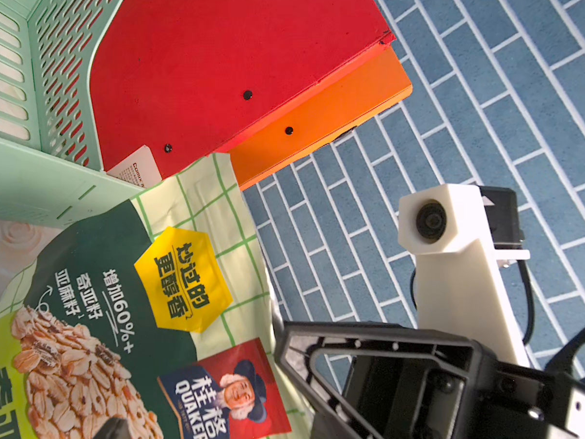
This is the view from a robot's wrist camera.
Query: Say whether the spot at (559, 300) sits closer to the lens than the spot at (319, 72) does.
Result: no
Query: Say whether the spot at (573, 286) sits closer to the lens than the spot at (503, 229) does.
Result: no
Query: Say whether the spot at (335, 95) sits closer to the lens than the spot at (540, 284) does.
Result: yes
Query: Depth to the spot at (309, 92), please. Reply in plain English.
Result: The spot at (309, 92) appears at a camera distance of 28.0 cm.
Query: Between the spot at (309, 92) and the spot at (319, 72), what's the distance? Reply in plain English.
Result: Going straight from the spot at (309, 92) to the spot at (319, 72) covers 1.5 cm.
Query: how far between the spot at (335, 95) and the spot at (573, 286)
Reply in plain English.
Result: The spot at (335, 95) and the spot at (573, 286) sit about 44.0 cm from each other.
